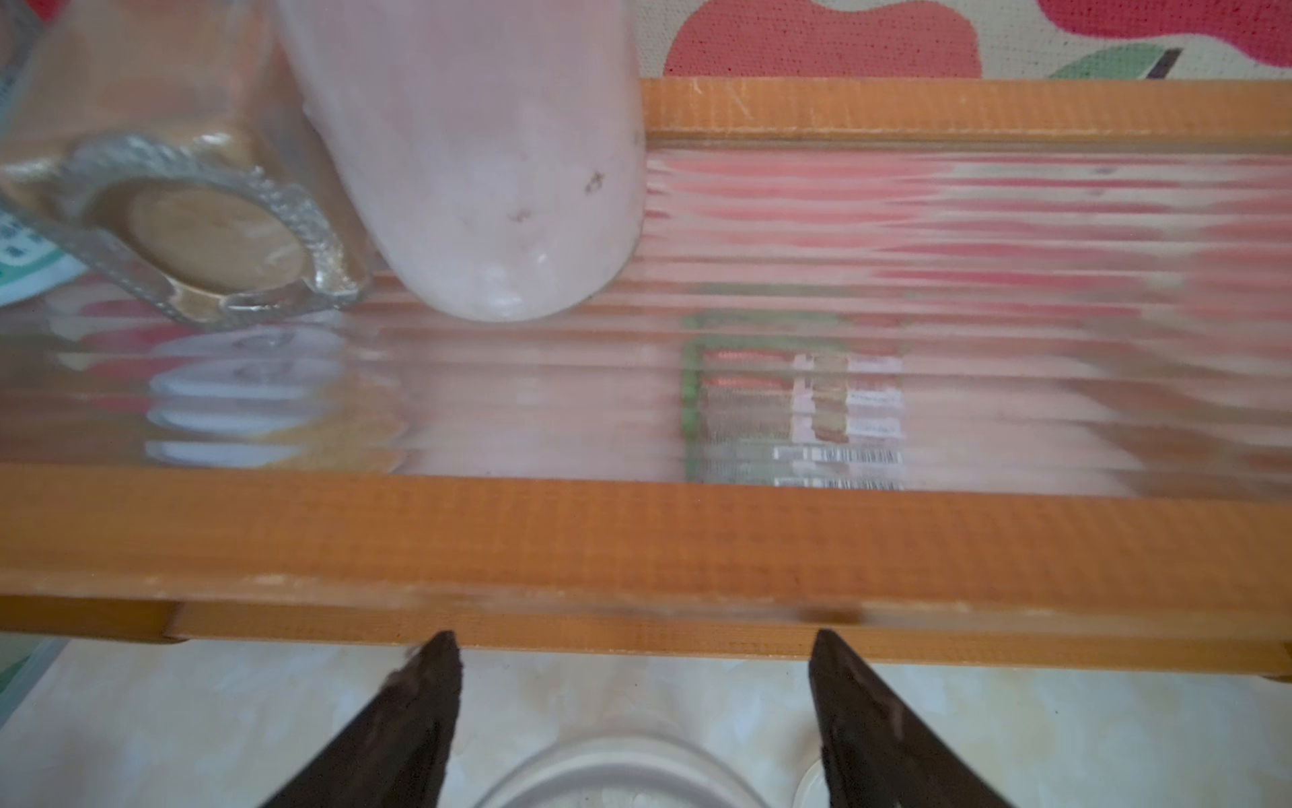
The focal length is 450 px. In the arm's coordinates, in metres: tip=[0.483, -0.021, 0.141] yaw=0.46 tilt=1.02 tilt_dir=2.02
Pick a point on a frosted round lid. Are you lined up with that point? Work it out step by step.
Frosted round lid: pixel (630, 769)
Where the gripper would land if lowered straight down: (638, 651)
Error right in the image ≈ -0.004 m
Error up in the image ≈ -0.033 m
Image right, in the arm's axes = (cos(yaw), sin(yaw)) = (cos(0.46), sin(0.46)) = (0.896, 0.444)
Image up, in the arm's axes = (-sin(yaw), cos(yaw)) = (-0.444, 0.896)
Move = error right × image right + error up × image up = -0.004 × (0.896, 0.444) + (-0.033) × (-0.444, 0.896) = (0.011, -0.031) m
Target = tip + move = (0.483, -0.021) + (0.011, -0.031) = (0.494, -0.052) m
Distance to move = √(0.011² + (-0.031)²) = 0.033 m
Lined up (within 0.02 m)? 0.033 ≥ 0.02, so no
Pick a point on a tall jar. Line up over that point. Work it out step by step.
Tall jar: pixel (473, 108)
Where the gripper would land if lowered straight down: (638, 651)
Error right in the image ≈ -0.025 m
Error up in the image ≈ 0.066 m
Image right, in the arm's axes = (cos(yaw), sin(yaw)) = (cos(0.46), sin(0.46)) = (0.896, 0.444)
Image up, in the arm's axes = (-sin(yaw), cos(yaw)) = (-0.444, 0.896)
Move = error right × image right + error up × image up = -0.025 × (0.896, 0.444) + 0.066 × (-0.444, 0.896) = (-0.052, 0.048) m
Target = tip + move = (0.483, -0.021) + (-0.052, 0.048) = (0.431, 0.027) m
Distance to move = √((-0.052)² + 0.048²) = 0.071 m
Lined up before moving (within 0.02 m)? 0.071 ≥ 0.02, so no
